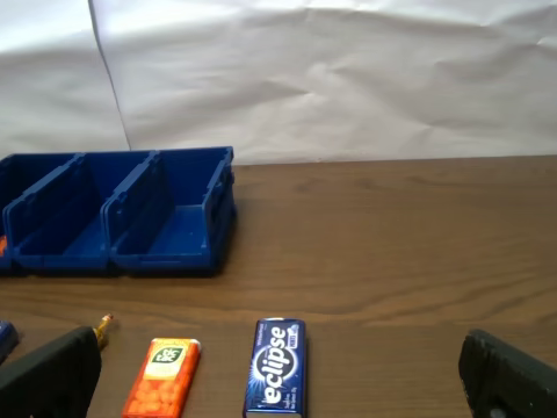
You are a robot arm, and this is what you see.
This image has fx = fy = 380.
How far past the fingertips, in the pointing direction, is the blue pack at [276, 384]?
Roughly 9.1 cm ahead of the tips.
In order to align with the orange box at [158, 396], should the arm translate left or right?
I'd say left.
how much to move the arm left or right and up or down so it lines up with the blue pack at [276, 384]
Needs 0.6 cm left and 14.3 cm down to point at the blue pack at [276, 384].
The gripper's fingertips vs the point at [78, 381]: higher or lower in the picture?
The gripper's fingertips are higher in the picture.
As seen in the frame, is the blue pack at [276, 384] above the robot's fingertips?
No.
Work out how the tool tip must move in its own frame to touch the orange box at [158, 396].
Using the gripper's own axes, the move from the fingertips to the orange box at [158, 396] is 8.6 cm left, 15.5 cm down and 9.0 cm forward.
